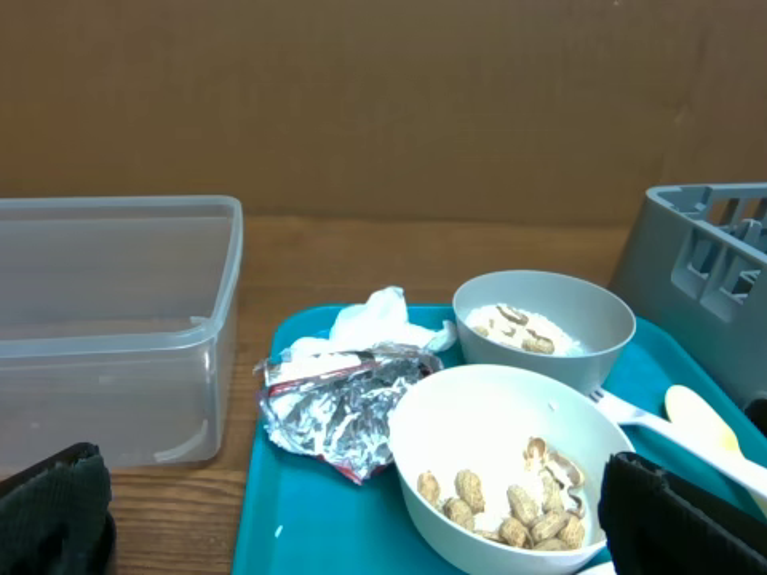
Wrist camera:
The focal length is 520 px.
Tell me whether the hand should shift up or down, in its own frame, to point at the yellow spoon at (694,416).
down
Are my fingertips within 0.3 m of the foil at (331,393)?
yes
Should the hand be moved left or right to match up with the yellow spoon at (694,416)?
right
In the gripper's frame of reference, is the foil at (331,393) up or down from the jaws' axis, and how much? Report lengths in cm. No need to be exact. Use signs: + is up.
-12
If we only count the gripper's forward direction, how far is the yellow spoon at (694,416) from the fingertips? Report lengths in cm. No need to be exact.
19
